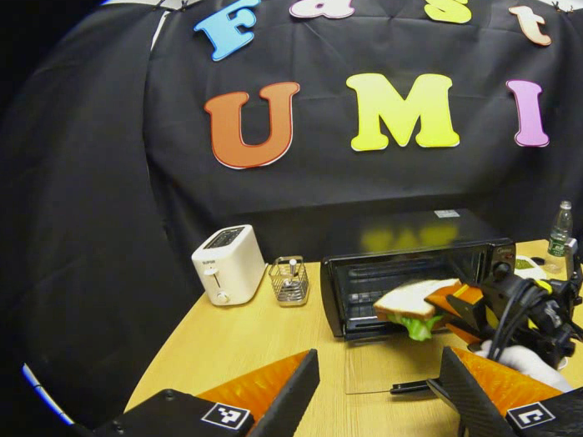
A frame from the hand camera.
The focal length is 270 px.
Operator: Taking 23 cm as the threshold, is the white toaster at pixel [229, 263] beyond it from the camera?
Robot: Yes
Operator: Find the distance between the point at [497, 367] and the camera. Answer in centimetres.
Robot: Depth: 7.7 cm.
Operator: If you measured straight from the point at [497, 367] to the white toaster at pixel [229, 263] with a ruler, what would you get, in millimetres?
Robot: 549 mm
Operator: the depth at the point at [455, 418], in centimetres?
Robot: Depth: 20.2 cm.
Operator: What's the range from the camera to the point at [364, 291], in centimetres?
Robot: The point at [364, 291] sits about 48.4 cm away.
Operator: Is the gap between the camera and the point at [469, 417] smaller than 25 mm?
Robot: No
